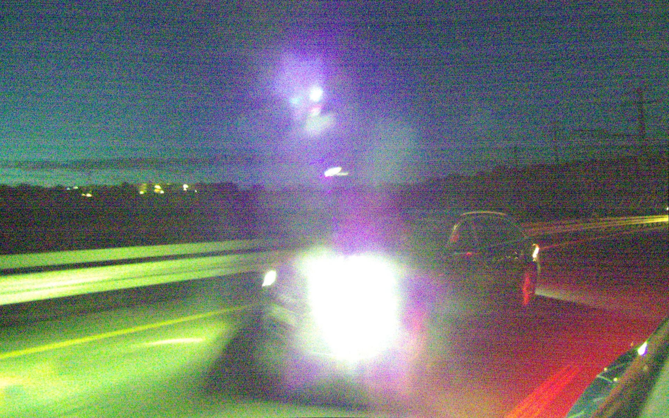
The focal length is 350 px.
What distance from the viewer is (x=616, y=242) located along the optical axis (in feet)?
47.5

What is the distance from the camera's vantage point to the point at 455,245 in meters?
4.40

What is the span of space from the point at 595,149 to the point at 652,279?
7430 centimetres

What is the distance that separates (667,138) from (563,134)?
31264 millimetres

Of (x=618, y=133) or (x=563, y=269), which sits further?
(x=618, y=133)

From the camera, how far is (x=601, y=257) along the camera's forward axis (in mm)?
10350

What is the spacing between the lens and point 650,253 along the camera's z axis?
11.2 metres

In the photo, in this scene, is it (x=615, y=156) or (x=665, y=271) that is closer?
(x=665, y=271)

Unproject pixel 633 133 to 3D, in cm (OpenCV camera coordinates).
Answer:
(6038, -1375, 6884)

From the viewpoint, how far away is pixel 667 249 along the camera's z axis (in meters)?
12.5

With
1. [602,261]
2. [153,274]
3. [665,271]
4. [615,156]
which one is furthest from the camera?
[615,156]

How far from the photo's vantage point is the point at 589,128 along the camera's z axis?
61.7 metres

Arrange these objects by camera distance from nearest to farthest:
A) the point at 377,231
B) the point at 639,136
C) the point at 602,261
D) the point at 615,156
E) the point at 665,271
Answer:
the point at 377,231, the point at 665,271, the point at 602,261, the point at 615,156, the point at 639,136

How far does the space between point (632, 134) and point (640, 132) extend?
1465 millimetres

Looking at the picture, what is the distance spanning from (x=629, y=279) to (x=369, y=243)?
6267 mm

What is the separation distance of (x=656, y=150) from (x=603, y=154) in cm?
1347

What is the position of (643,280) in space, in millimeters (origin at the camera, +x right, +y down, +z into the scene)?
(6309, 1471, 6975)

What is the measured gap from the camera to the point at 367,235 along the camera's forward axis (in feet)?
16.7

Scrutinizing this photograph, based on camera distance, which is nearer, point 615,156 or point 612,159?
point 615,156

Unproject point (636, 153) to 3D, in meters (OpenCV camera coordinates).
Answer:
(60.70, -9.84, 68.46)

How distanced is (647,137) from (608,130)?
1300cm

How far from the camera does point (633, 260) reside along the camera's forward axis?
32.0 feet

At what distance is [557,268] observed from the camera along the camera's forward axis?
8408 millimetres
